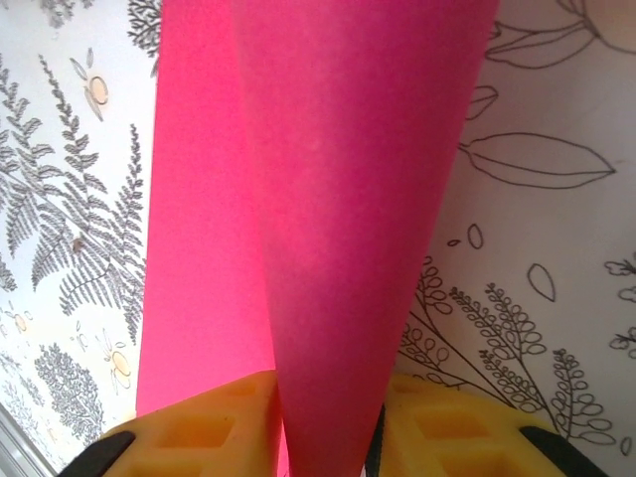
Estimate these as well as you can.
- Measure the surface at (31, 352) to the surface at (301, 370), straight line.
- 7.7 in
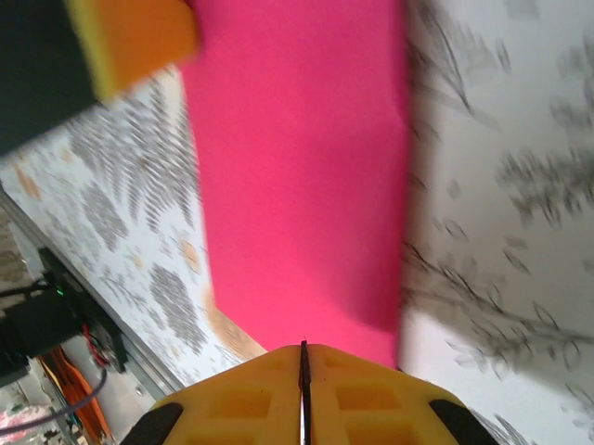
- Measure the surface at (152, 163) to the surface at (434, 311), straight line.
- 5.6 in
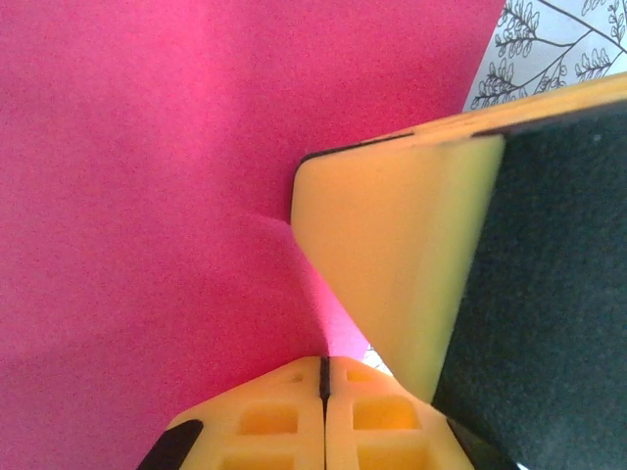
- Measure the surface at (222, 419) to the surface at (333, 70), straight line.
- 2.5 in
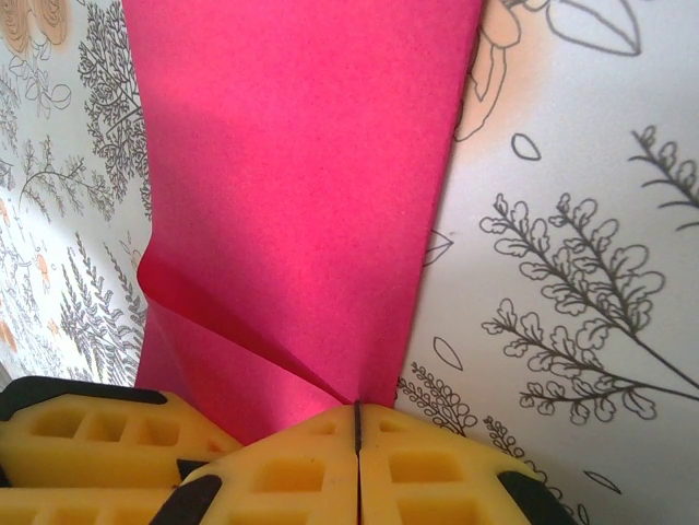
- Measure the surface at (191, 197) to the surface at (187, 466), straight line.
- 2.7 in
